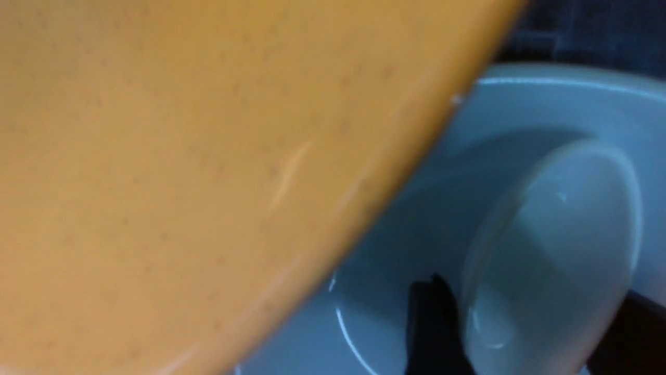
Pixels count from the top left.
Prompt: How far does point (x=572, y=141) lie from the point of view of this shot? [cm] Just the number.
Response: 13.2

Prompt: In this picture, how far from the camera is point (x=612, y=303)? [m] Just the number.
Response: 0.140

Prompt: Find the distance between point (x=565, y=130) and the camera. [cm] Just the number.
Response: 13.2

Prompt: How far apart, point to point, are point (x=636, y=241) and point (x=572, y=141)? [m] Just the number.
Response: 0.036

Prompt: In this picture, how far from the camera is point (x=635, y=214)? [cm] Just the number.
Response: 13.5

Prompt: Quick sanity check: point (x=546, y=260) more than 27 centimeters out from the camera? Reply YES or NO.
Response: NO.

